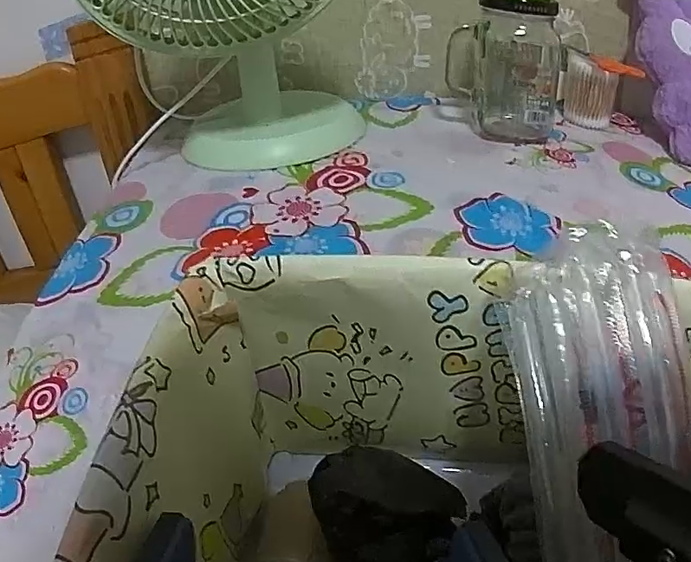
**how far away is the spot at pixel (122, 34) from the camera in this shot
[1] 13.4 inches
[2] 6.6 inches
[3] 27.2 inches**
1

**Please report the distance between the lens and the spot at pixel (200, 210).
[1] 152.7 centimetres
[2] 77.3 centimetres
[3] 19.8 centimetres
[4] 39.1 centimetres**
4

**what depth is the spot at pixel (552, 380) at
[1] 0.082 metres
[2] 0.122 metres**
2

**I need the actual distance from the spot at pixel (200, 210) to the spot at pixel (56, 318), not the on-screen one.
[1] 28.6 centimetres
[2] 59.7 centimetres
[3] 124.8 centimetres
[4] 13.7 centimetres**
4

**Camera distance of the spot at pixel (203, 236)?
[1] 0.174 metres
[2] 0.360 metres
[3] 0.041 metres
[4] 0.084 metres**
2

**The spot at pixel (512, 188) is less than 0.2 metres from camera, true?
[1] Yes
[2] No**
2

